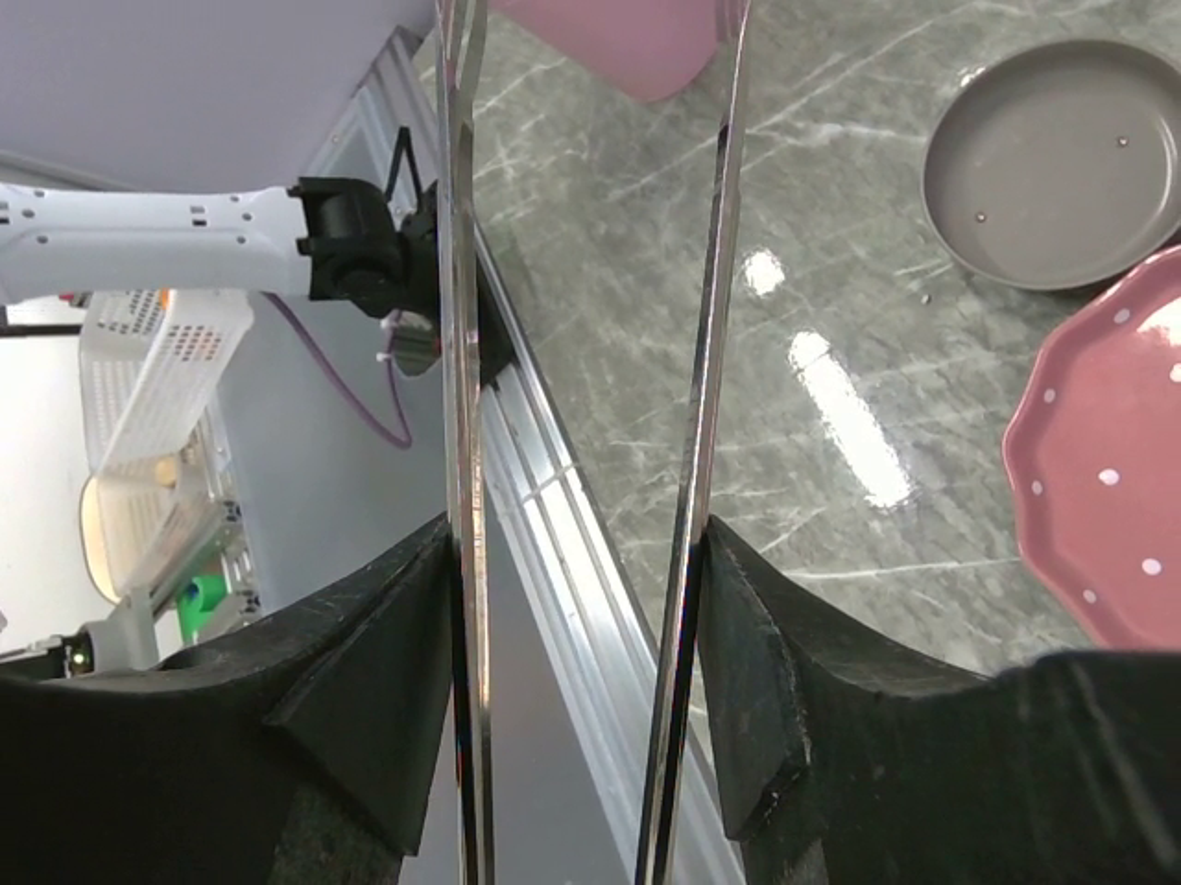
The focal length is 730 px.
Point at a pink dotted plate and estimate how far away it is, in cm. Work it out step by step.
Position in the image: (1093, 441)
Endpoints: (1092, 303), (1092, 635)
Apparent size = 635 - 303 = 332 px
Physical size ~ 14.5 cm
Distance = focal length * physical size / apparent size = 730 * 14.5 / 332 = 31.9 cm
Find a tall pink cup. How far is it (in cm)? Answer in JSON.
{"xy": [646, 47], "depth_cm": 45.0}
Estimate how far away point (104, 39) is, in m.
0.633
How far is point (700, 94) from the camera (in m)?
0.486
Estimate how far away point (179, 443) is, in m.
0.992
